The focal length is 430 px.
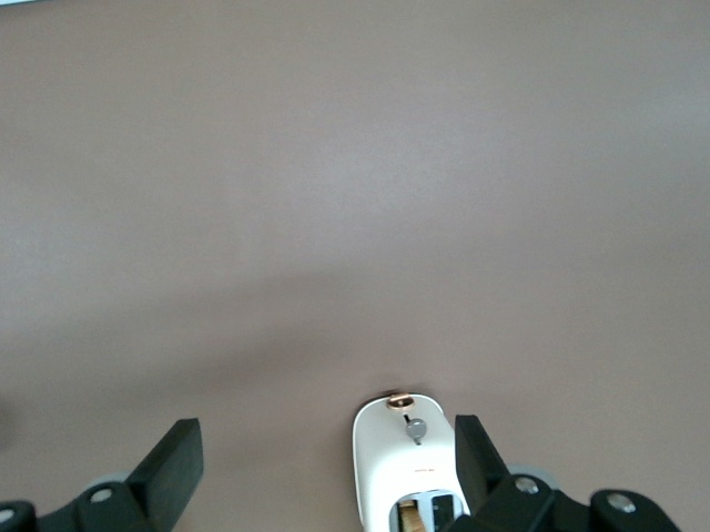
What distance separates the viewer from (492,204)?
0.612 metres

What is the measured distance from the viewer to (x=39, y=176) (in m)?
0.561

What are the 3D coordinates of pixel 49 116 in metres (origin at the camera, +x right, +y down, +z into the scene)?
(-0.401, -0.197, 0.553)

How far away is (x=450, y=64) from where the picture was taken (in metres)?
0.584

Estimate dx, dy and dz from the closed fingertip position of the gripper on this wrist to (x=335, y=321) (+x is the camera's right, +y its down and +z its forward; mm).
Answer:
(-21, 18, 451)

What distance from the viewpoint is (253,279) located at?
0.599 metres

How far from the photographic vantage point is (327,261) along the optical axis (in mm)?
604

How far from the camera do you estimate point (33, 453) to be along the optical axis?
0.606m

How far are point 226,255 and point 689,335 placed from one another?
0.710 meters

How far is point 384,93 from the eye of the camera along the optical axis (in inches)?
22.92

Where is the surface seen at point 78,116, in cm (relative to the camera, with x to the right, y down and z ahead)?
(-36.6, -19.7, 55.6)

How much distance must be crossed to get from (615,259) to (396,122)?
15.09 inches

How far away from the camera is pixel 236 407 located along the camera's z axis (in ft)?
2.033

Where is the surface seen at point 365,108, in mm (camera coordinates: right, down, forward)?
(10, -217, 583)

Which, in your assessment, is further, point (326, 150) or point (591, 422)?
point (591, 422)

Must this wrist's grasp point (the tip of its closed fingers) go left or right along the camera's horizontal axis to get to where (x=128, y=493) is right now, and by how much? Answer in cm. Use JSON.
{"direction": "left", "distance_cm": 4.6}

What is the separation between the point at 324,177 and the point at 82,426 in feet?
1.618

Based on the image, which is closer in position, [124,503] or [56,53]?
[124,503]

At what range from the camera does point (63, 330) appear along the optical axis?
1.929 feet

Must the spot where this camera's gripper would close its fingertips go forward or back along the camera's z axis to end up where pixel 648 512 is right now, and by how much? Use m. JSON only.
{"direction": "back", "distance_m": 0.071}

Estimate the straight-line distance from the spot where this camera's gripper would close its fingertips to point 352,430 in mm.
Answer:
507

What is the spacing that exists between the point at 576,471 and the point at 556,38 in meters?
0.652

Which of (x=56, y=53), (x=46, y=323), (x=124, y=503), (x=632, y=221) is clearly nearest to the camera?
(x=124, y=503)

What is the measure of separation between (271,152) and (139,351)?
1.098 feet

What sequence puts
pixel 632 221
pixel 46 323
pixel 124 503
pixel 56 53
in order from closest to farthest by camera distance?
1. pixel 124 503
2. pixel 56 53
3. pixel 46 323
4. pixel 632 221

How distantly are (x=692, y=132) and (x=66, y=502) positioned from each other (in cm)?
106.1
